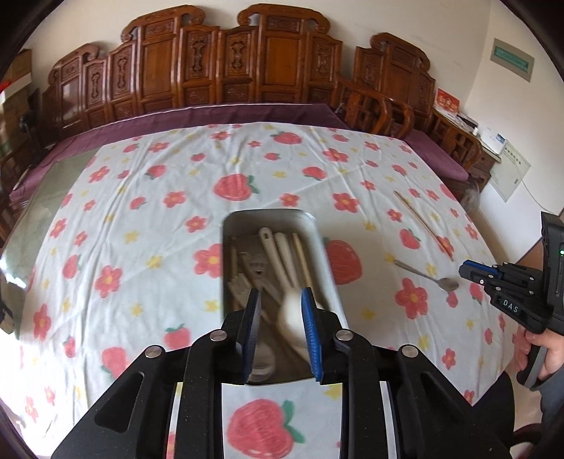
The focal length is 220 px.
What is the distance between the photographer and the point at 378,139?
636 mm

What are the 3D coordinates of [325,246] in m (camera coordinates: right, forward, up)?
(0.067, 0.328, -0.010)

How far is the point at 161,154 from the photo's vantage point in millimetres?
442

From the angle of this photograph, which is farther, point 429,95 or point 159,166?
point 429,95

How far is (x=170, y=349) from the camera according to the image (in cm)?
20.9

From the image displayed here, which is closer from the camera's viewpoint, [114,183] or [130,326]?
[130,326]

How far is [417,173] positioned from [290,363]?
0.61m

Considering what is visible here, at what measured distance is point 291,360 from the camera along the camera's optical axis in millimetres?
220

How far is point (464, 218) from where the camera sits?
17.56 inches

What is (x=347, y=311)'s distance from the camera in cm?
26.7

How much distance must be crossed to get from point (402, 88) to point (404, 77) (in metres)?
0.09

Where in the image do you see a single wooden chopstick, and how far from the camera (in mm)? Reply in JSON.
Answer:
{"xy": [424, 225], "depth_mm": 394}

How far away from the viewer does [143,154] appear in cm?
44.3

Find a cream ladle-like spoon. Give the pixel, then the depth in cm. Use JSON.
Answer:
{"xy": [293, 311], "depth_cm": 23.0}

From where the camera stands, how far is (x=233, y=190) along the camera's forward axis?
1.260ft

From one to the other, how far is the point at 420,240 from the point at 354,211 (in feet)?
0.49

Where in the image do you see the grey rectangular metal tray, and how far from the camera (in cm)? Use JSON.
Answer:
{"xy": [328, 282], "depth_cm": 24.2}

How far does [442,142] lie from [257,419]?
67.25 inches

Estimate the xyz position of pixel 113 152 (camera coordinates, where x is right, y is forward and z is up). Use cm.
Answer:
(-48.6, 44.9, 25.3)
